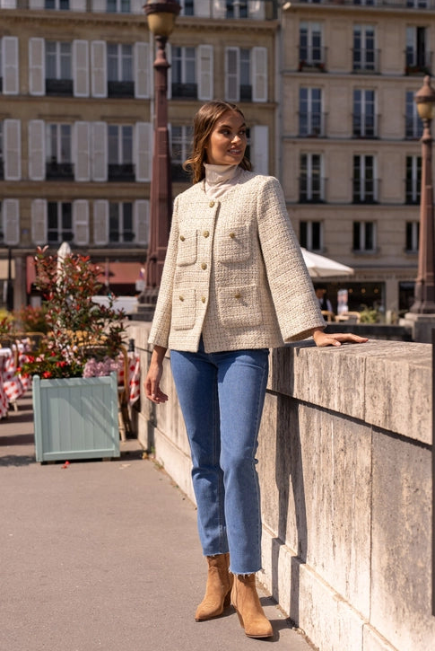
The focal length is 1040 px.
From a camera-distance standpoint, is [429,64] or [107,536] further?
[429,64]

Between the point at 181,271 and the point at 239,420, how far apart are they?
2.26 ft

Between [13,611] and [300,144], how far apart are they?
42.0 meters

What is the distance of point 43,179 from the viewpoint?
42.3 metres

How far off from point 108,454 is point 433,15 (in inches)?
1665

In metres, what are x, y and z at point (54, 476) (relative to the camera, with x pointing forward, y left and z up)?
(8.03, 1.26, -1.16)

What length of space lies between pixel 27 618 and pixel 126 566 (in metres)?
0.90

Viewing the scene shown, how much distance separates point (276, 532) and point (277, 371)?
2.30 feet

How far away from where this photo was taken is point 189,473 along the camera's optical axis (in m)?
6.80

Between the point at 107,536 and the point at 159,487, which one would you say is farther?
the point at 159,487

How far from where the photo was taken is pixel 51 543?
5574 mm

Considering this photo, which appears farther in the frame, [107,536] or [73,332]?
[73,332]

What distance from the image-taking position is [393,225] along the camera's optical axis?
151 feet

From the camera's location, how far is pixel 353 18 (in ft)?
151

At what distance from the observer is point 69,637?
3.93 metres

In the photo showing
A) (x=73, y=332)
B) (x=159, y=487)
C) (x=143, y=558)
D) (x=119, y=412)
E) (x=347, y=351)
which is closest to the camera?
(x=347, y=351)

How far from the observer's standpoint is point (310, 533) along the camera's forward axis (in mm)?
3995

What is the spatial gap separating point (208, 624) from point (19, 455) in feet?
18.2

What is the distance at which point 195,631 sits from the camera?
13.1ft

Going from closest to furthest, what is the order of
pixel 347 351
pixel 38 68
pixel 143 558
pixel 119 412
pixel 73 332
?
pixel 347 351 → pixel 143 558 → pixel 73 332 → pixel 119 412 → pixel 38 68

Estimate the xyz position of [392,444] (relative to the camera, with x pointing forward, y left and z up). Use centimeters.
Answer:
(314, -53, -36)

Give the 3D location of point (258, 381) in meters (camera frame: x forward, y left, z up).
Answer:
(3.94, -0.16, -0.21)

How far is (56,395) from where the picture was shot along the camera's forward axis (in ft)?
28.9
